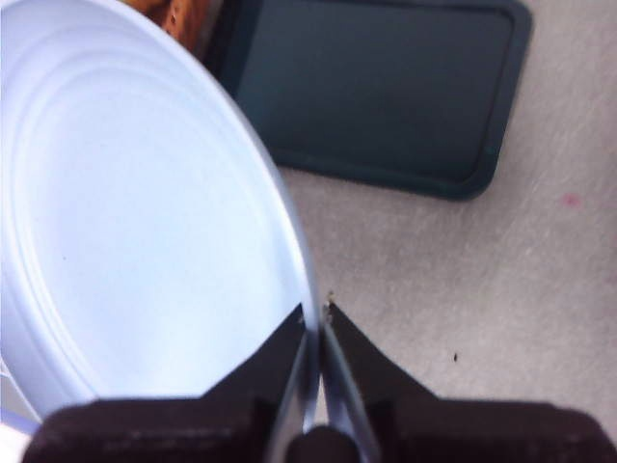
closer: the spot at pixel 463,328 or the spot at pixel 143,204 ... the spot at pixel 143,204
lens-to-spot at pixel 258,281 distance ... 0.148 metres
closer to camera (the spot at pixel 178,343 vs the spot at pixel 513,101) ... the spot at pixel 178,343
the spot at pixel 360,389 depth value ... 0.083 metres
